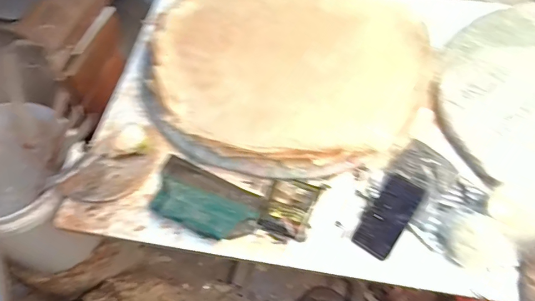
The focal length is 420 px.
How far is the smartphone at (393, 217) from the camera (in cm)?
77.0
